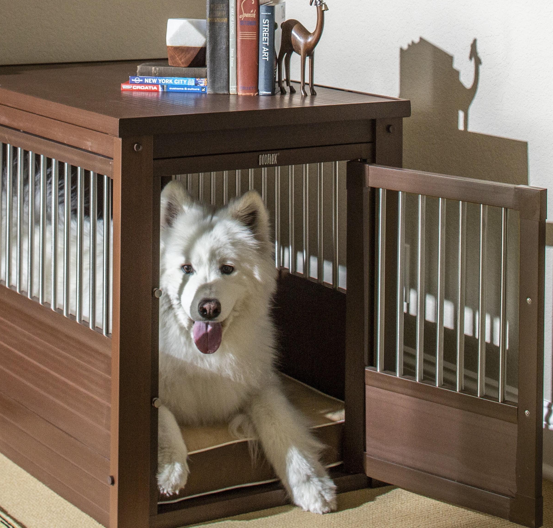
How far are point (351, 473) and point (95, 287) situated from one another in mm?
659

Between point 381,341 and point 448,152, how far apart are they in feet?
1.79

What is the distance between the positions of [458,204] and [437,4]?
1.52 feet

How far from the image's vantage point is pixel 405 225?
224cm

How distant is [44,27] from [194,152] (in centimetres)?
116

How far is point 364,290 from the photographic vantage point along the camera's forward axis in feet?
6.10

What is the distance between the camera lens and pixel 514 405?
167 cm

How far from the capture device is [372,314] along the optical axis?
1.89m

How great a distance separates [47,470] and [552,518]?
1014 mm

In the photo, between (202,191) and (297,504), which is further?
(202,191)

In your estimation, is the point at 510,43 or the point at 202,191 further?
the point at 202,191

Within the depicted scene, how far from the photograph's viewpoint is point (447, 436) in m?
1.76

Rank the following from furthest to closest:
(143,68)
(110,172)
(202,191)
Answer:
(202,191) → (143,68) → (110,172)

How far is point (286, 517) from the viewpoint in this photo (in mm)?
1824

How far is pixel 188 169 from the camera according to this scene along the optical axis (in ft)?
5.44

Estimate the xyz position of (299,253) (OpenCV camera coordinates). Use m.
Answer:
(0.06, -0.03, 2.46)

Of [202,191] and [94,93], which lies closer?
[94,93]

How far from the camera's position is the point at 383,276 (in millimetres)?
1853

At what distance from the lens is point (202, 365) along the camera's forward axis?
1.83m

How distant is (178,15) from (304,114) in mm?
1246

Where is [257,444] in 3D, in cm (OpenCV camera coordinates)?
(-4, 36, 187)

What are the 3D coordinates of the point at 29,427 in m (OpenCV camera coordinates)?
(-0.52, 0.35, 1.99)

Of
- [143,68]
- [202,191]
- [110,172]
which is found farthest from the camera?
[202,191]
